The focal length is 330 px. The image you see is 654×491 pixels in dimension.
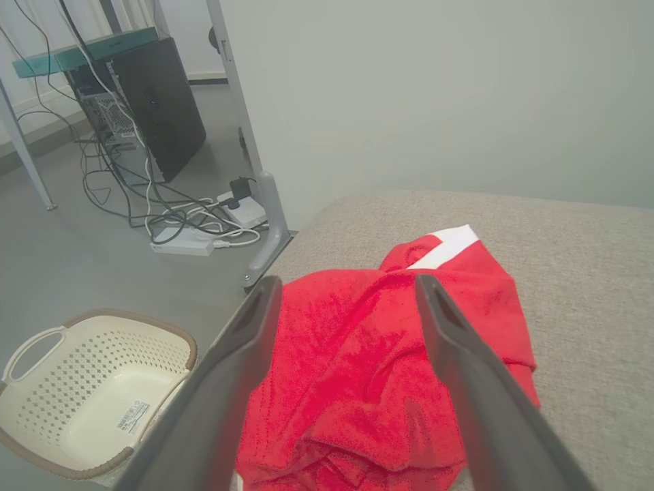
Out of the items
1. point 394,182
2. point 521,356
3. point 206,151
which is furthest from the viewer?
point 206,151

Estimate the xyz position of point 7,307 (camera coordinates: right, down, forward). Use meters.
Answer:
(-0.865, 0.169, 0.935)

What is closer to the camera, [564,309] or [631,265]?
[564,309]

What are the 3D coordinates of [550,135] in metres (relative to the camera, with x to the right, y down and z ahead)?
(0.374, -0.185, 0.536)

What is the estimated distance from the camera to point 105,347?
664mm

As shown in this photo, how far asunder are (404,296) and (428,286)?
10.5 centimetres

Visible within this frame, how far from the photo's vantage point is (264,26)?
603 mm

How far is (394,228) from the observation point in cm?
34.6

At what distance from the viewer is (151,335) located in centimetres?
62.0

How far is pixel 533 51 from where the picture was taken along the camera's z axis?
481mm

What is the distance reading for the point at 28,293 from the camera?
97.5cm

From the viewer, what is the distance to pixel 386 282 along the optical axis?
20.7 cm

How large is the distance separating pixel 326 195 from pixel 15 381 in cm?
64.7

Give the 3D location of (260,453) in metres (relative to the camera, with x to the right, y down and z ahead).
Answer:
(-0.031, 0.097, 0.155)

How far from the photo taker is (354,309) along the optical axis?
0.201 meters

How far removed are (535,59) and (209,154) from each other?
1475mm

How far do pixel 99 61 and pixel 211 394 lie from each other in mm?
1381

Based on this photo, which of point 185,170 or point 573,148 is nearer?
point 573,148

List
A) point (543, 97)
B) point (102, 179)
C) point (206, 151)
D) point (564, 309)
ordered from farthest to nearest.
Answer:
point (206, 151), point (102, 179), point (543, 97), point (564, 309)

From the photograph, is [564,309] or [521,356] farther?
[564,309]

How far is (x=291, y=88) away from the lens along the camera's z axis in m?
0.655

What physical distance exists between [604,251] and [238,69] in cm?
66.6

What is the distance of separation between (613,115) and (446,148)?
26.0cm
